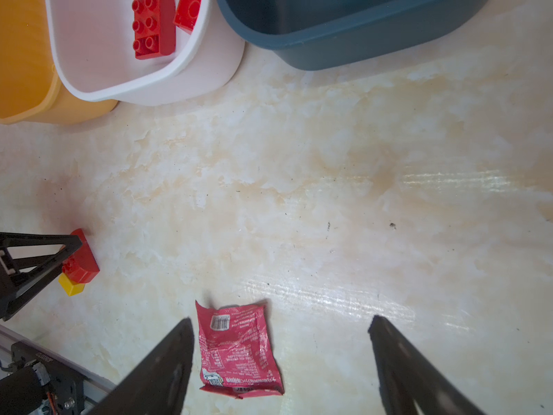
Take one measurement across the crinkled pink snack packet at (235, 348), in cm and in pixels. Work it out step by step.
Physical span: about 6.6 cm
Opposite edges: (200, 351), (270, 346)
Span in pixels = sqrt((270 - 200)^2 + (351 - 346)^2) = 70 px
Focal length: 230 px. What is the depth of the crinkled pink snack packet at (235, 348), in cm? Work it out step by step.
Depth = focal length * physical span / span in pixels = 230 * 6.6 / 70 = 21.7 cm
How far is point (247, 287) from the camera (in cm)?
21.7
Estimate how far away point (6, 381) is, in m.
0.334
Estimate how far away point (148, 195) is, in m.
0.262
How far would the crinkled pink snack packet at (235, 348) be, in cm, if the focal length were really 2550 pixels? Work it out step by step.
Depth = focal length * physical span / span in pixels = 2550 * 6.6 / 70 = 240.4 cm
